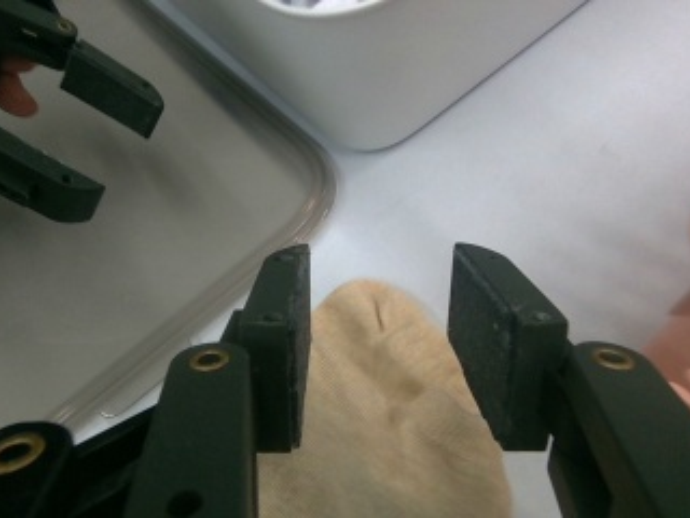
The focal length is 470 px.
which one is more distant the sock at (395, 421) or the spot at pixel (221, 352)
sock at (395, 421)
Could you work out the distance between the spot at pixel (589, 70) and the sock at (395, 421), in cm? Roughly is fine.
19
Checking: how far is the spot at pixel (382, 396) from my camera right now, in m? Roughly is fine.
0.16
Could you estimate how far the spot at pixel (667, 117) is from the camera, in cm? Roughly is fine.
20
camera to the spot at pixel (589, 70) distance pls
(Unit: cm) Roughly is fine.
22
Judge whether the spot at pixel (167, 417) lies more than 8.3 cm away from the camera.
no
